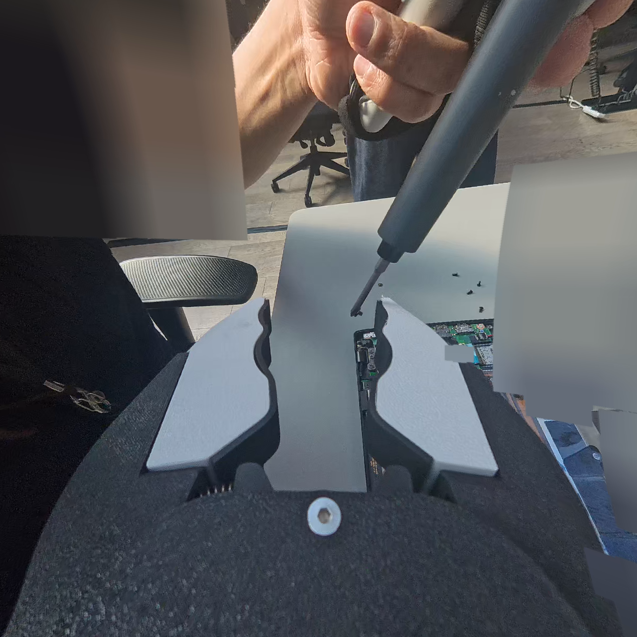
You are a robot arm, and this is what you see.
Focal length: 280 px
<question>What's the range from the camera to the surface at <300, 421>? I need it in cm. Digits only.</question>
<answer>24.5</answer>
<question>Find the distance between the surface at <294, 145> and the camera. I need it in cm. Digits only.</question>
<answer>270.0</answer>
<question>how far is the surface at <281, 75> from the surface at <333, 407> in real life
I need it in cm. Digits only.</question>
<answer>25.2</answer>
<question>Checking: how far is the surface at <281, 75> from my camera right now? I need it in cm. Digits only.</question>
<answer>19.3</answer>
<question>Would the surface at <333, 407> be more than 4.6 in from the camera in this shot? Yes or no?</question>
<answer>yes</answer>
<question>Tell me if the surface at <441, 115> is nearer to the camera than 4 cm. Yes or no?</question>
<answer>no</answer>
